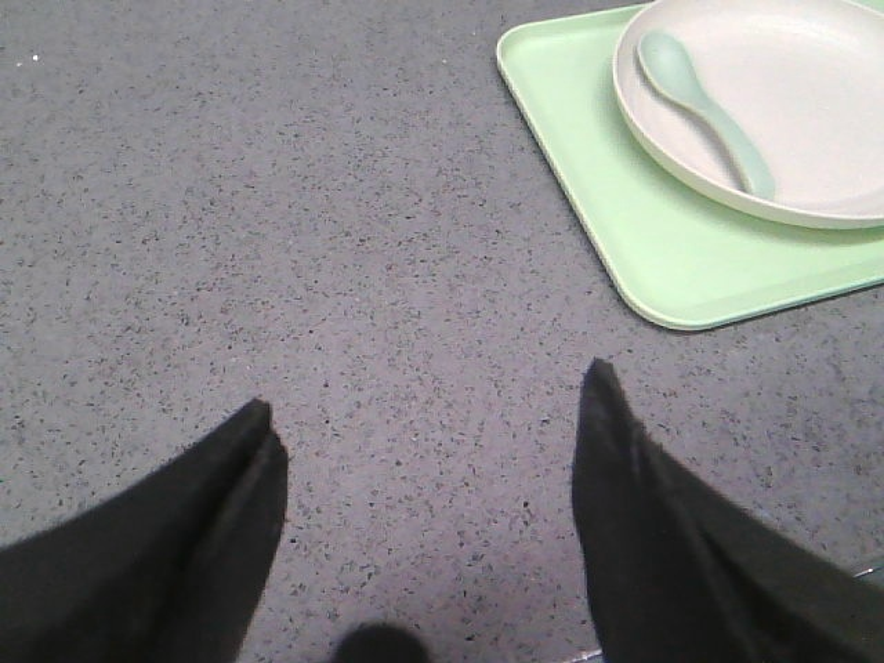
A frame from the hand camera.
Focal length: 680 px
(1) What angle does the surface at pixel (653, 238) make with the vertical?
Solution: About 89 deg
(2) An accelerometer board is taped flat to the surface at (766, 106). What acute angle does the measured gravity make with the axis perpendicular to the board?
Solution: About 1 deg
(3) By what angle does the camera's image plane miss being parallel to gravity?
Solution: About 58 deg
